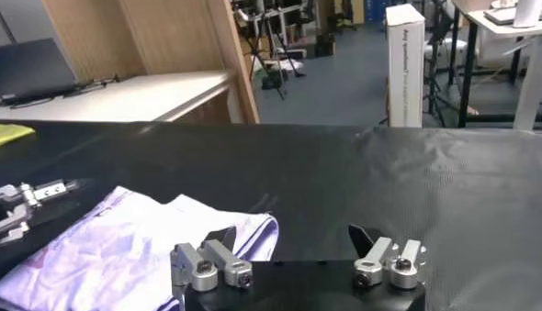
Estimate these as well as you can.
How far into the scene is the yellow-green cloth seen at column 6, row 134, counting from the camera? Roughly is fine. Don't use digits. thirty-eight inches
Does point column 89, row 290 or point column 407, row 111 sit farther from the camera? point column 407, row 111
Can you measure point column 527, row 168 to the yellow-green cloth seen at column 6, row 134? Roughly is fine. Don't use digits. fifty-two inches
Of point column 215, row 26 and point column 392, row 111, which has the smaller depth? point column 392, row 111
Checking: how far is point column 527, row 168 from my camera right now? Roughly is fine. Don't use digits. fifteen inches
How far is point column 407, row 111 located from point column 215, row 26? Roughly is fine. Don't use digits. forty inches
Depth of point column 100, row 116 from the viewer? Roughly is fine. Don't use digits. forty-one inches
